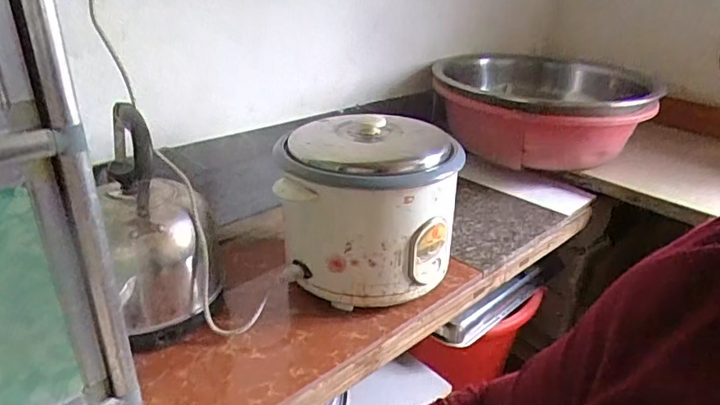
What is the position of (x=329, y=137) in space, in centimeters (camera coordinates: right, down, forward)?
(-4.7, -9.9, 79.7)

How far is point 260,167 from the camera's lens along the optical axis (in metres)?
1.11

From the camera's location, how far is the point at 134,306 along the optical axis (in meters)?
0.71

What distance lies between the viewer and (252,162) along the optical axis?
43.08 inches

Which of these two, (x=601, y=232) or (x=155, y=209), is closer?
(x=155, y=209)

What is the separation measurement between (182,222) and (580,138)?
2.857 feet

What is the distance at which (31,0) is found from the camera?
405 mm

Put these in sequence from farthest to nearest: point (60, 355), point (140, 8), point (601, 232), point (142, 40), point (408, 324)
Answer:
point (601, 232), point (142, 40), point (140, 8), point (408, 324), point (60, 355)

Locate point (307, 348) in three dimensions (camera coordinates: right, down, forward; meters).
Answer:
(-0.076, 0.211, 0.751)

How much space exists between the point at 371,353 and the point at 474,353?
42.0cm

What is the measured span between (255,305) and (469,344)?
0.47 meters

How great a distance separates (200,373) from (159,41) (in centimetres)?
69.1

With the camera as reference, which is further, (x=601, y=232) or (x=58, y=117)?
(x=601, y=232)

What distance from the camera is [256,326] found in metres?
0.79

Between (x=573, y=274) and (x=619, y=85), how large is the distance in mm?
566

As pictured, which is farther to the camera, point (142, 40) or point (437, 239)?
point (142, 40)

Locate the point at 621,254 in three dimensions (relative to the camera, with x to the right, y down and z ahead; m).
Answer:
(0.757, 0.152, 1.495)

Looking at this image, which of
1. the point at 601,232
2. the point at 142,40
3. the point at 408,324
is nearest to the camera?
the point at 408,324

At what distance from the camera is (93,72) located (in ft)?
2.78

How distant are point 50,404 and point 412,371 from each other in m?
0.69

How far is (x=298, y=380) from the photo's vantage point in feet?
2.31

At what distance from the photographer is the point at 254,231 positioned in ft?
3.57

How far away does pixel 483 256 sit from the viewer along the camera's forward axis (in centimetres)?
99.1
